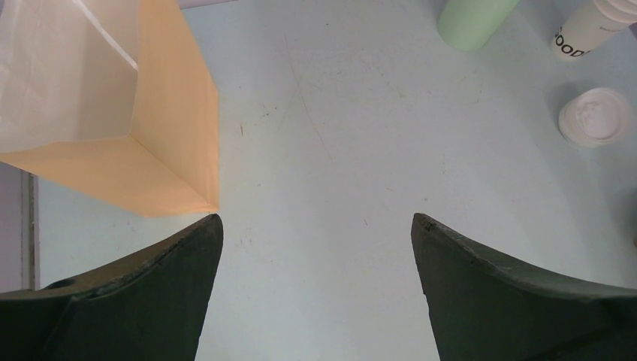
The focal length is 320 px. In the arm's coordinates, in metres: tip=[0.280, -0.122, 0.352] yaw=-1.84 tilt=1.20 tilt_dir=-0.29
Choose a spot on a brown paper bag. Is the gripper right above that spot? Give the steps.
Brown paper bag: at (144, 169)
Going straight down, the gripper lands at: (308, 266)
Gap right in the image ≈ -0.156 m
Gap up in the image ≈ 0.075 m
Image right, in the arm's axes = (cos(yaw), sin(yaw)) = (cos(-1.84), sin(-1.84)) = (-0.266, -0.964)
Image up, in the arm's axes = (-sin(yaw), cos(yaw)) = (0.964, -0.266)
Move = gap right · image right + gap up · image up = -0.156 · (-0.266, -0.964) + 0.075 · (0.964, -0.266) = (0.114, 0.130) m
Goal = tip + move = (0.280, -0.122) + (0.114, 0.130) = (0.394, 0.008) m
Length of the move = √(0.114² + 0.130²) = 0.173 m
Lined up (within 0.02 m)? 0.173 ≥ 0.02, so no
